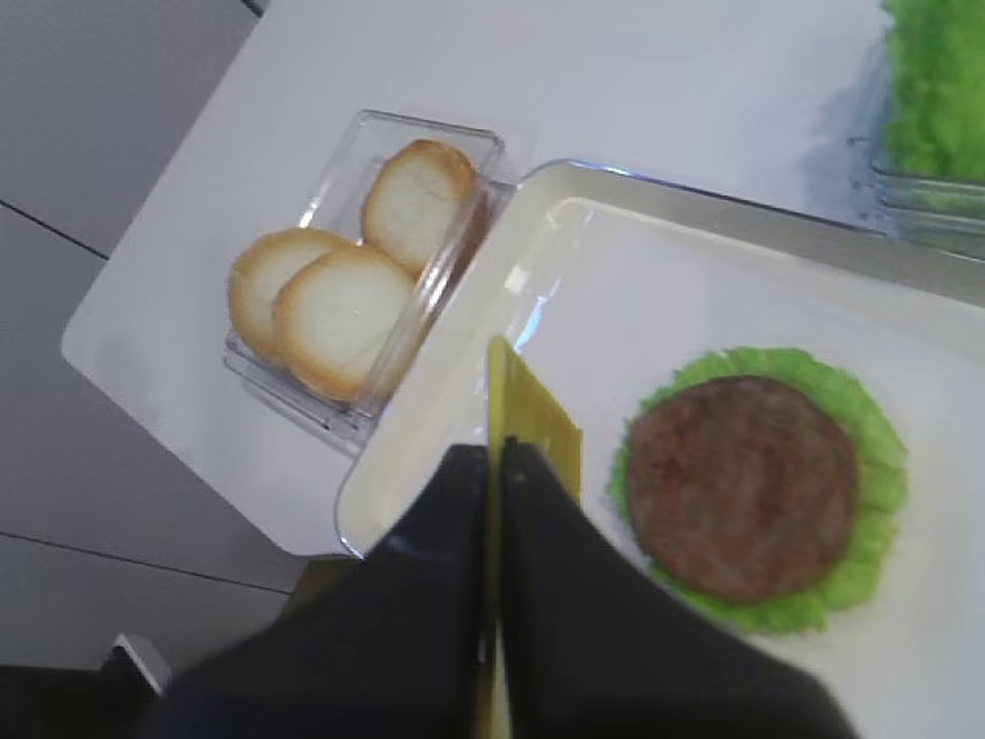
the brown patty at (744, 473) aperture needed (inches) = 3
the brown patty at (744, 473) camera depth (inches) = 12
